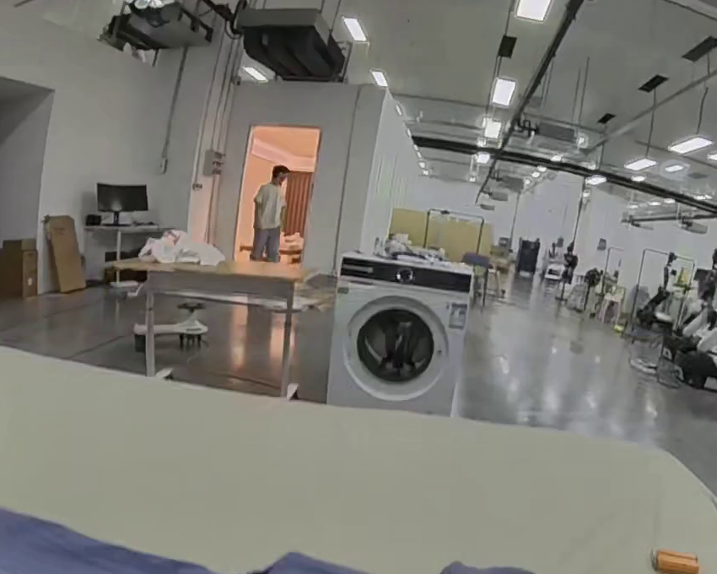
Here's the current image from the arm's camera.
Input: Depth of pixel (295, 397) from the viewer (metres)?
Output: Roughly 2.69 m.
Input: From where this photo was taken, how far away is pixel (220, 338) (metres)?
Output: Roughly 3.98 m.
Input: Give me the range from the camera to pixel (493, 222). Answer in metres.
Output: Roughly 7.96 m.
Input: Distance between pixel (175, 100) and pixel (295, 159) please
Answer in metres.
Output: Roughly 2.12 m.
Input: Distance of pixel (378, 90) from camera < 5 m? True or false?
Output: False.
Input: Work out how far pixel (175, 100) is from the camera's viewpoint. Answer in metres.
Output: Roughly 6.67 m.
